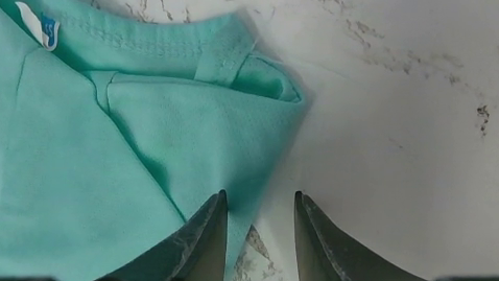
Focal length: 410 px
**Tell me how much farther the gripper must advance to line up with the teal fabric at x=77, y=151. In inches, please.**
1.6

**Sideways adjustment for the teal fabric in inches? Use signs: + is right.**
-3.3

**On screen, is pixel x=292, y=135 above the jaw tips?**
yes

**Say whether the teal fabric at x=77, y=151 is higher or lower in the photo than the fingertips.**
higher

